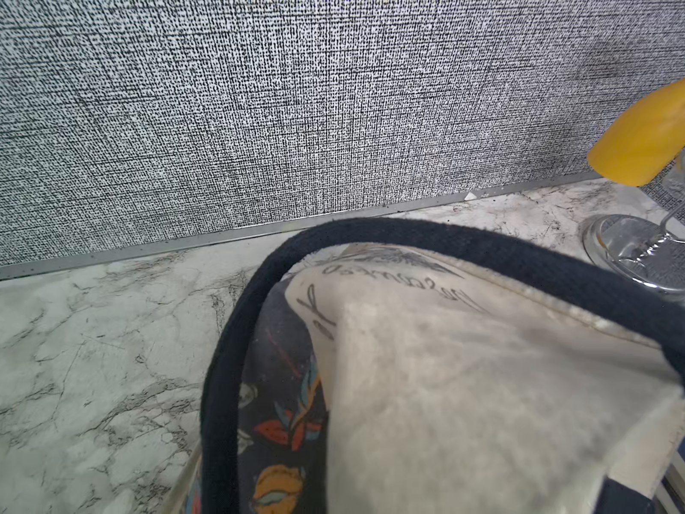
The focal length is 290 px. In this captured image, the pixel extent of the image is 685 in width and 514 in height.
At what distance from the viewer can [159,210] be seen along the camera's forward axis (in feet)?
1.33

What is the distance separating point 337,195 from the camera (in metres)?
0.47

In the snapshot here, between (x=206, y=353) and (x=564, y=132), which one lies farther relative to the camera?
(x=564, y=132)

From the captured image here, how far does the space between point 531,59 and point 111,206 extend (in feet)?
1.99

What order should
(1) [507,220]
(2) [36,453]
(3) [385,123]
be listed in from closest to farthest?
(2) [36,453]
(3) [385,123]
(1) [507,220]

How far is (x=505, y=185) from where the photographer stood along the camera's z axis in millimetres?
562

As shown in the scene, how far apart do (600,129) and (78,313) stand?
87.0 centimetres

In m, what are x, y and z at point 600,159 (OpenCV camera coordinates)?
(0.362, -0.128, 0.416)

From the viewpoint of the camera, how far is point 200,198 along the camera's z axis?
41.0cm

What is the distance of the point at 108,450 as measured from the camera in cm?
26.9

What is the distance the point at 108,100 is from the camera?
0.989 feet

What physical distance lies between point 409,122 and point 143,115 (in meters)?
0.34

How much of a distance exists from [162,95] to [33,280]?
29.6 cm

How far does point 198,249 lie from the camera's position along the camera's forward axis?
414mm

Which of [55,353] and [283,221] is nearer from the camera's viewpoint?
[55,353]

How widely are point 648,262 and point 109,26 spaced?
72.5cm

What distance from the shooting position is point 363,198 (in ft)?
1.62

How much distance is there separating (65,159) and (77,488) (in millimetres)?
327

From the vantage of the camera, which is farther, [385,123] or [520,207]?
[520,207]

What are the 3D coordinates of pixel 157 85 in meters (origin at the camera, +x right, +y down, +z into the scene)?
(-0.198, -0.172, 0.304)

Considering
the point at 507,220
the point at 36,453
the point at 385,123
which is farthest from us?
the point at 507,220

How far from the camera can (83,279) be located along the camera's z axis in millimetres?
374

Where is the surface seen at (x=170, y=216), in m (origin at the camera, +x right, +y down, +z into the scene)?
(-0.254, -0.056, 0.415)
